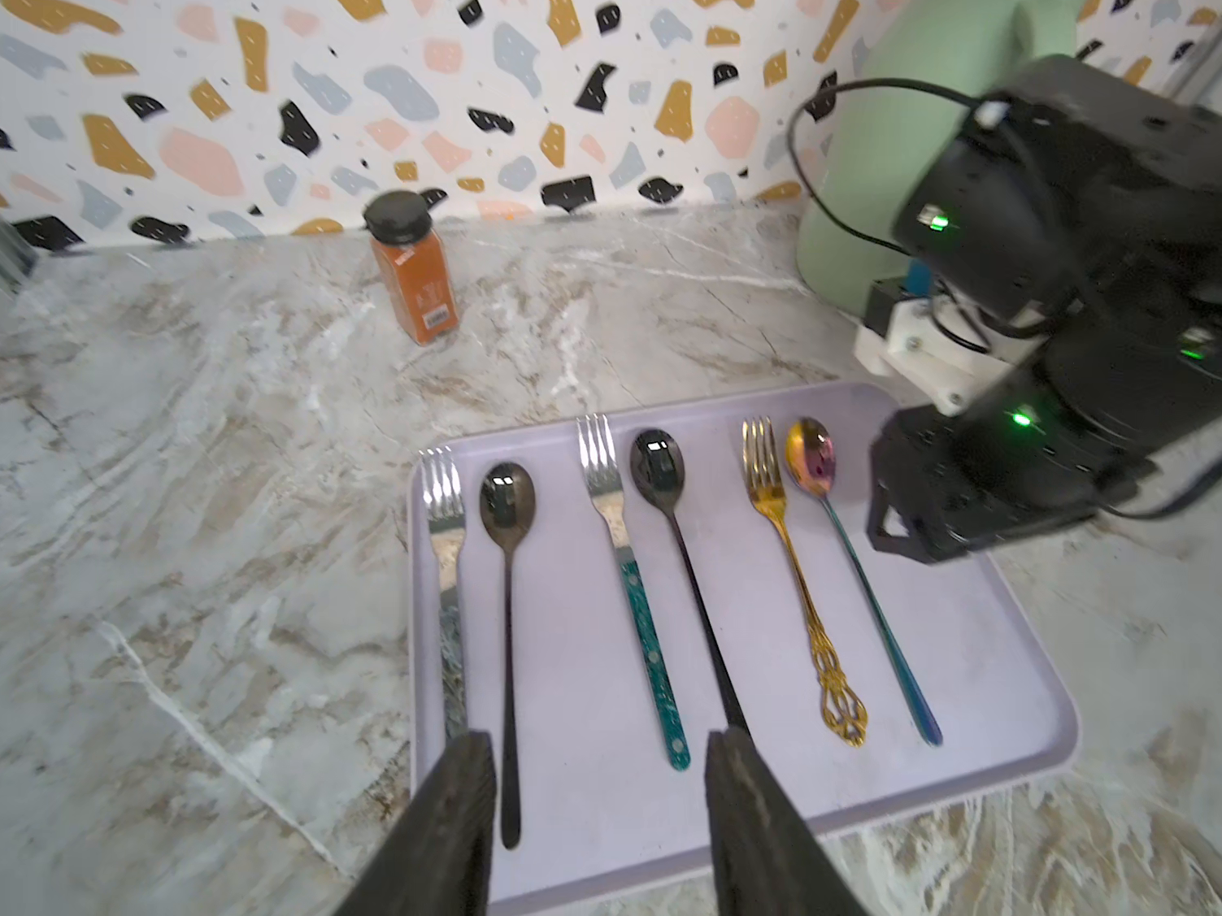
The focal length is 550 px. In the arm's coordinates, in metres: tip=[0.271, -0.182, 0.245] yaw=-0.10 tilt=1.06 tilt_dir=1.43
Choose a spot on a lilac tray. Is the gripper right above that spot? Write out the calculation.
Lilac tray: pixel (612, 809)
Where the gripper would land: (578, 805)
Gap right in the image ≈ 0.017 m
Gap up in the image ≈ -0.001 m
Image right, in the arm's axes = (cos(yaw), sin(yaw)) = (cos(-0.10), sin(-0.10)) = (0.995, -0.100)
Image up, in the arm's axes = (-sin(yaw), cos(yaw)) = (0.100, 0.995)
Move = gap right × image right + gap up × image up = 0.017 × (0.995, -0.100) + (-0.001) × (0.100, 0.995) = (0.017, -0.003) m
Target = tip + move = (0.271, -0.182) + (0.017, -0.003) = (0.288, -0.185) m
Distance to move = √(0.017² + (-0.003)²) = 0.017 m
Lined up (within 0.02 m)? 0.017 < 0.02, so yes
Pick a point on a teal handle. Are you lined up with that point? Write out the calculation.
Teal handle: pixel (677, 751)
Where the gripper would land: (578, 805)
Gap right in the image ≈ 0.053 m
Gap up in the image ≈ 0.023 m
Image right, in the arm's axes = (cos(yaw), sin(yaw)) = (cos(-0.10), sin(-0.10)) = (0.995, -0.100)
Image up, in the arm's axes = (-sin(yaw), cos(yaw)) = (0.100, 0.995)
Move = gap right × image right + gap up × image up = 0.053 × (0.995, -0.100) + 0.023 × (0.100, 0.995) = (0.055, 0.018) m
Target = tip + move = (0.271, -0.182) + (0.055, 0.018) = (0.326, -0.164) m
Distance to move = √(0.055² + 0.018²) = 0.058 m
Lined up (within 0.02 m)? 0.058 ≥ 0.02, so no
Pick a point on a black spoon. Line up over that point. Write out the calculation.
Black spoon: pixel (510, 487)
Where the gripper would land: (578, 805)
Gap right in the image ≈ -0.051 m
Gap up in the image ≈ 0.168 m
Image right, in the arm's axes = (cos(yaw), sin(yaw)) = (cos(-0.10), sin(-0.10)) = (0.995, -0.100)
Image up, in the arm's axes = (-sin(yaw), cos(yaw)) = (0.100, 0.995)
Move = gap right × image right + gap up × image up = -0.051 × (0.995, -0.100) + 0.168 × (0.100, 0.995) = (-0.034, 0.172) m
Target = tip + move = (0.271, -0.182) + (-0.034, 0.172) = (0.237, -0.010) m
Distance to move = √((-0.034)² + 0.172²) = 0.175 m
Lined up to begin with (within 0.02 m)? 0.175 ≥ 0.02, so no
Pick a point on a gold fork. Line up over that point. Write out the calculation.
Gold fork: pixel (845, 718)
Where the gripper would land: (578, 805)
Gap right in the image ≈ 0.152 m
Gap up in the image ≈ 0.040 m
Image right, in the arm's axes = (cos(yaw), sin(yaw)) = (cos(-0.10), sin(-0.10)) = (0.995, -0.100)
Image up, in the arm's axes = (-sin(yaw), cos(yaw)) = (0.100, 0.995)
Move = gap right × image right + gap up × image up = 0.152 × (0.995, -0.100) + 0.040 × (0.100, 0.995) = (0.155, 0.025) m
Target = tip + move = (0.271, -0.182) + (0.155, 0.025) = (0.426, -0.157) m
Distance to move = √(0.155² + 0.025²) = 0.157 m
Lined up to begin with (within 0.02 m)? 0.157 ≥ 0.02, so no
